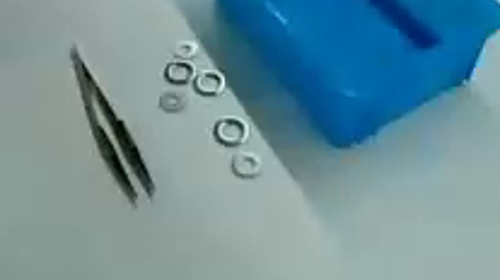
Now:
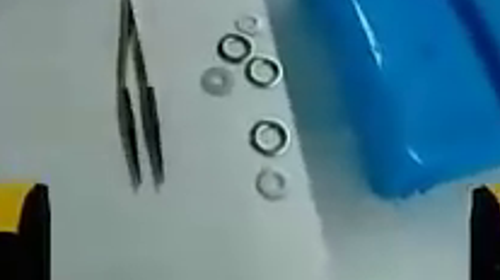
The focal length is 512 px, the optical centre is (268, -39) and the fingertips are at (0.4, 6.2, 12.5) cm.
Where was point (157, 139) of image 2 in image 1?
[138, 158]
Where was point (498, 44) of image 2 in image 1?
[401, 5]
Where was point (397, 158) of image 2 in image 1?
[339, 110]
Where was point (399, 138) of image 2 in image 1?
[336, 94]
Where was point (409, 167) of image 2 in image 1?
[349, 110]
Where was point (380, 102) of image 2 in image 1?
[311, 73]
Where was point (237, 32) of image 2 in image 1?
[177, 60]
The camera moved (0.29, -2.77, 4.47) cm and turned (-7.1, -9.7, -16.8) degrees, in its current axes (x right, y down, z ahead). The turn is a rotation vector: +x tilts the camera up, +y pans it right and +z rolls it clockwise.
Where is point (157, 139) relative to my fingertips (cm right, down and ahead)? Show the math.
Same point in image 1: (138, 158)
Lens distortion: large, but it has little effect on this depth
With the camera's turn undone = (138, 158) rotated by (7.1, 9.7, 16.8) degrees = (190, 53)
Parallax in y = 53 − 139 = -86 px
Pixels from centre = 53 − (-39) = 92 px
Depth = (focal length × move down − pixels from centre × move ahead) / parallax = (512 × (-2.77) − 92 × 4.47) / (-86) = (-1418.24 − 411.24) / (-86) = -1829.48 / (-86) = 21.3 cm
Right of the camera ≈ -4.9 cm
Down from the camera ≈ 7.9 cm
From the fingertips = (right, down, depth) − fingertips = (-4.9, 7.9, 21.3) − (0.4, 6.2, 12.5) = (-5.3, 1.7, 8.8) cm
Is that point where the fingertips would close? no
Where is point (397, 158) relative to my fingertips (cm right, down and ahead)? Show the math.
Same point in image 1: (339, 110)
Lens distortion: too large to triangulate
Depth ≈ 19.3 cm
Right of the camera ≈ 5.2 cm
Down from the camera ≈ 8.0 cm
From the fingertips = (right, down, depth) − fingertips = (5.2, 8.0, 19.3) − (0.4, 6.2, 12.5) = (4.8, 1.8, 6.8) cm
Is that point where the fingertips would close? no
